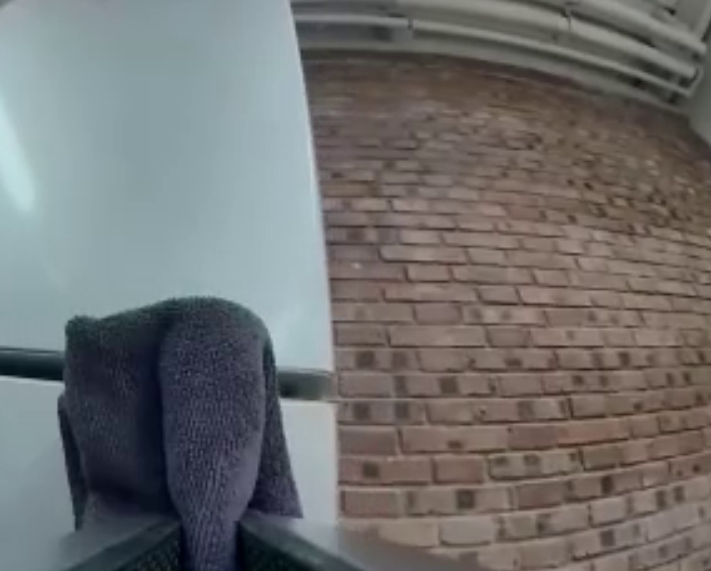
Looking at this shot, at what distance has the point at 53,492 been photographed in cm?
9.4

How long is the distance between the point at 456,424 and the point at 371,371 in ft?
0.689

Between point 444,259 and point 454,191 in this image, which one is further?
point 454,191

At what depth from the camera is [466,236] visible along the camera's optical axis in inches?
43.79

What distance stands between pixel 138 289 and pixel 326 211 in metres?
0.950

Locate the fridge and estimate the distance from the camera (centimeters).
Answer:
(43,259), 14.5 centimeters

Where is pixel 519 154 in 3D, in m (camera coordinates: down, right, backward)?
(-0.467, 0.605, -1.408)

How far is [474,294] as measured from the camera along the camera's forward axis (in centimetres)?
100.1

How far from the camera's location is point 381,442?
0.748m

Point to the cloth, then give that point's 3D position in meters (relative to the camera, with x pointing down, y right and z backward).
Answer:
(184, 504), at (0.058, -0.042, -0.082)

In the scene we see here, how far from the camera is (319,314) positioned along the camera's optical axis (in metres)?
0.165

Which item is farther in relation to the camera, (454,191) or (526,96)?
(526,96)

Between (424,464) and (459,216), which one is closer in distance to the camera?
(424,464)

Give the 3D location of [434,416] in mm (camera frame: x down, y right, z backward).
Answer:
(268, 173, -800)

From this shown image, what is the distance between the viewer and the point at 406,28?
170.3 centimetres

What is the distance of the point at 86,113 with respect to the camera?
0.729 ft

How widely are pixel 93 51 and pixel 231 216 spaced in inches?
11.51

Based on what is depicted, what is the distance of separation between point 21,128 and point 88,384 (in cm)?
25.5

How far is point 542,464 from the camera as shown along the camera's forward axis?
0.787 metres
